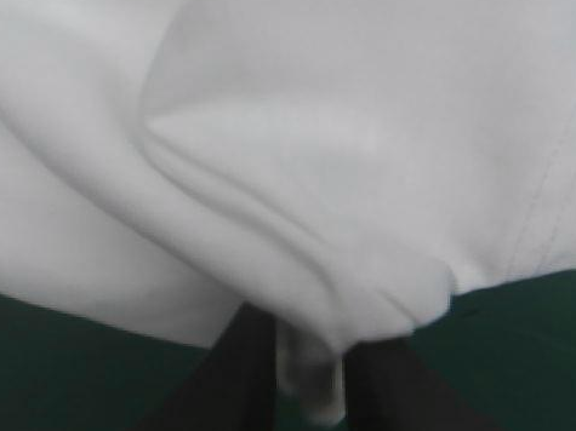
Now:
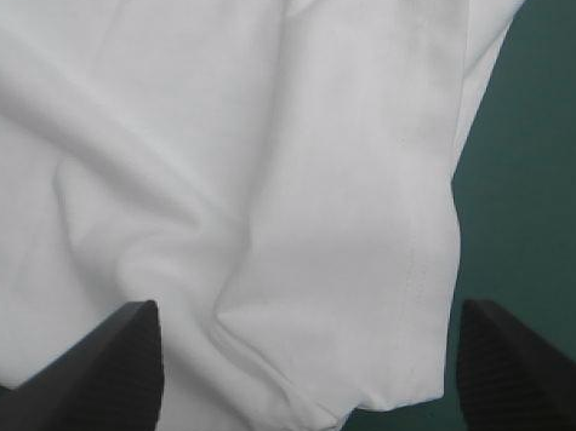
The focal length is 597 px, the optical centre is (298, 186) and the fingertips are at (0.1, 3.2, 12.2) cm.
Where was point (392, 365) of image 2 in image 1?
[518, 220]
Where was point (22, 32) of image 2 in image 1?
out of view
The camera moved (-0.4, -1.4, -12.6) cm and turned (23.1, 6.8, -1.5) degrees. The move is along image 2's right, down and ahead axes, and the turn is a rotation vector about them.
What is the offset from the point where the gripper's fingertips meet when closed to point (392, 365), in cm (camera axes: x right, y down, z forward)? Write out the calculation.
Match in image 1: (518, 220)
Lens distortion: small
Without the rotation = (518, 220) rotated by (-23.1, -6.8, 1.5) degrees = (455, 481)
Disparity in y = 481 - 365 = 116 px
Pixels from centre = 481 - 186 = 295 px
Depth = (focal length * move down - pixels from centre * move ahead) / disparity = (597 * (-1.4) - 295 * (-12.6)) / 116 = (-835.8 - (-3717)) / 116 = 2881.2 / 116 = 24.8 cm
Right of the camera = (x - centre x) * depth / focal length = (392 - 298) * 24.8 / 597 = 3.9 cm
Down from the camera = (y - centre y) * depth / focal length = (365 - 186) * 24.8 / 597 = 7.4 cm
Offset = (right, down, depth) - fingertips = (3.9, 7.4, 24.8) - (0.1, 3.2, 12.2) = (3.8, 4.2, 12.6) cm
Between the fingers? no
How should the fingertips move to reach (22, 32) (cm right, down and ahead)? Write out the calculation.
Match in image 1: out of view, so can't triangulate
Depth ≈ 26.0 cm
Right of the camera = (x - centre x) * depth / focal length = (22 - 298) * 26.0 / 597 = -12.0 cm
Down from the camera = (y - centre y) * depth / focal length = (32 - 186) * 26.0 / 597 = -6.7 cm
Offset = (right, down, depth) - fingertips = (-12.0, -6.7, 26.0) - (0.1, 3.2, 12.2) = (-12.1, -9.9, 13.8) cm
Between the fingers? no
